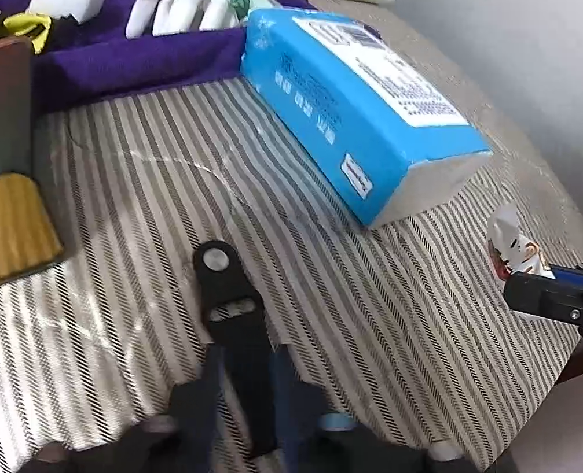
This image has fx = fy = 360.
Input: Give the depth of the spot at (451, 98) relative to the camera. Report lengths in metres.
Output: ~0.359 metres
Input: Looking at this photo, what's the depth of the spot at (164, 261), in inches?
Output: ~5.9 inches
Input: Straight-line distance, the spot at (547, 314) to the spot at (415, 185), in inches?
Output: ~3.6 inches
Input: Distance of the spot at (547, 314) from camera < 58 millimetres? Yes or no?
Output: No
